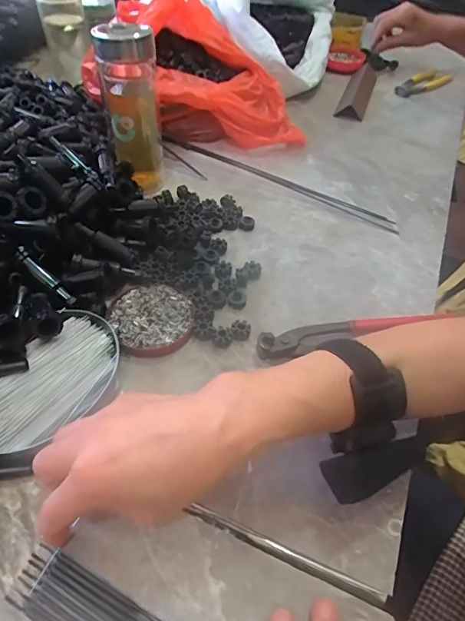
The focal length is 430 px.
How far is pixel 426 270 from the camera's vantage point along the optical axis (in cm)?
48.9

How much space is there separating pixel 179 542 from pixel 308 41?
2.861ft

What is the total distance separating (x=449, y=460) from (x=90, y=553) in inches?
15.55

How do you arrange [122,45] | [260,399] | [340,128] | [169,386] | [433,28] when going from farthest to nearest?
[433,28]
[340,128]
[122,45]
[169,386]
[260,399]

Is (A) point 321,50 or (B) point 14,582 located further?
(A) point 321,50

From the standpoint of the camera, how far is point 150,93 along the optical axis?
1.588ft

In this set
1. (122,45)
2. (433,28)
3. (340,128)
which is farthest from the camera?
(433,28)

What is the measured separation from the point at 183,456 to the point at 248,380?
0.06 m

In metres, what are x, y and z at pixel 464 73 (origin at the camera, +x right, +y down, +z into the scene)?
(0.511, -0.521, 0.939)

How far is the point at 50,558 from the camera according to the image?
274 mm

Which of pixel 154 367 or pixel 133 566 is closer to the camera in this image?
pixel 133 566

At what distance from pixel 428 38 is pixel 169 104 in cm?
56.7

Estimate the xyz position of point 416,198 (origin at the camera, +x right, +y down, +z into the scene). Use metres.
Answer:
(0.250, -0.152, 0.579)

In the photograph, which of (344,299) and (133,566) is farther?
(344,299)

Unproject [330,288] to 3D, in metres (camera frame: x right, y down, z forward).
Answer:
(0.106, -0.024, 0.463)

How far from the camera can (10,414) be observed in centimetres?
32.0

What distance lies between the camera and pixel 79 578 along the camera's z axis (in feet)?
0.88

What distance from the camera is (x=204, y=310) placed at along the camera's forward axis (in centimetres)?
41.1

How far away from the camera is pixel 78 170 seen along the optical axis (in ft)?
1.46

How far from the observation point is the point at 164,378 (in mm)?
369

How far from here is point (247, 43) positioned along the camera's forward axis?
0.69 metres

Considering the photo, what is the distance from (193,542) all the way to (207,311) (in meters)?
0.20

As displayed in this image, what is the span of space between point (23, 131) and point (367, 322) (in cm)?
39.9
